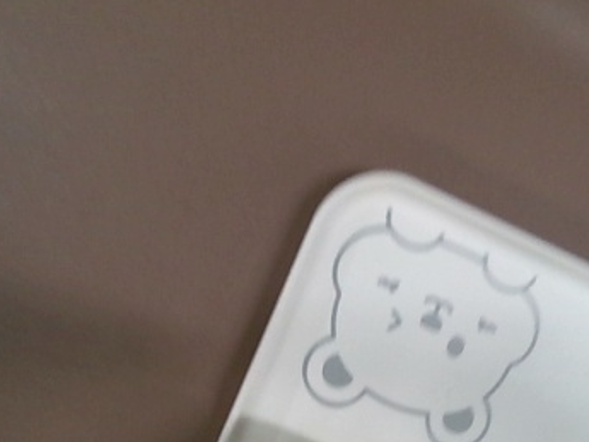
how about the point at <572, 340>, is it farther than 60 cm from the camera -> No
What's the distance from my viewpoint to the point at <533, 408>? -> Somewhere near 29.5 cm.
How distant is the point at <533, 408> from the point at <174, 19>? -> They're about 23.2 cm apart.
